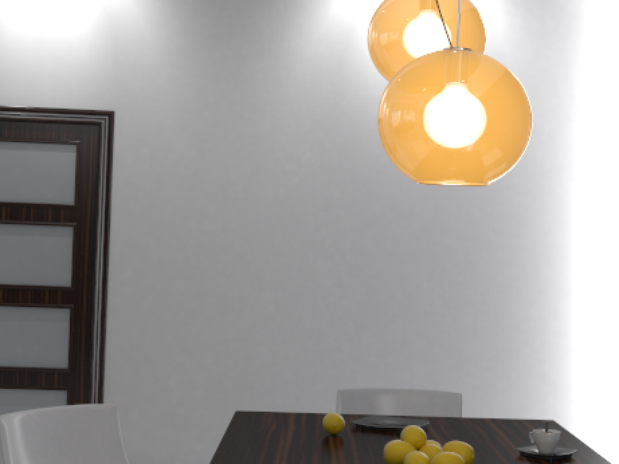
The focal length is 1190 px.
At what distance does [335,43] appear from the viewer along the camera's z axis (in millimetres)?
6620

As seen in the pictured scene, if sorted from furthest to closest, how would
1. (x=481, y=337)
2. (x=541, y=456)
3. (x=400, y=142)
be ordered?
1. (x=481, y=337)
2. (x=541, y=456)
3. (x=400, y=142)

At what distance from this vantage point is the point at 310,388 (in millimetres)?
6599

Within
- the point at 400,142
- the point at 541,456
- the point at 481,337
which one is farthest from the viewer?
the point at 481,337

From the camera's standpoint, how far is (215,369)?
21.7 ft

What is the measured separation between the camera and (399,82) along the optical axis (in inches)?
105

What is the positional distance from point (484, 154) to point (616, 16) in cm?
435

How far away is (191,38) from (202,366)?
5.93ft

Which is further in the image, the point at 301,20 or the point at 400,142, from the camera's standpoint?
the point at 301,20

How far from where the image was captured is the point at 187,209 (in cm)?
662

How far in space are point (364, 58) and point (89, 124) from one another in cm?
155

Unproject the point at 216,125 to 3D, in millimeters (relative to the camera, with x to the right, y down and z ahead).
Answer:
(-504, -585, 6619)

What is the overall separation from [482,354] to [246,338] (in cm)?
132

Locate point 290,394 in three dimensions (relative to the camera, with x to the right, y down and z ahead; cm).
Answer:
(-10, 90, 660)

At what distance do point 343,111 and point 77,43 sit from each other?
149cm

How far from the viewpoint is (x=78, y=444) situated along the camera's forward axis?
13.2 feet

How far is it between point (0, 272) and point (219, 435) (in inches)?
58.6

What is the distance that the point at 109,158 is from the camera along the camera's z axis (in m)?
6.61

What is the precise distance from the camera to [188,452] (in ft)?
21.7

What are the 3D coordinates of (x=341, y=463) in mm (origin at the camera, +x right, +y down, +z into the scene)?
(88, 628, 3219)

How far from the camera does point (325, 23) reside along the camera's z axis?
662 centimetres

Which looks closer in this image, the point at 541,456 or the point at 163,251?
the point at 541,456

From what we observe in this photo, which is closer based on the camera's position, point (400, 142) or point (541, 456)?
point (400, 142)
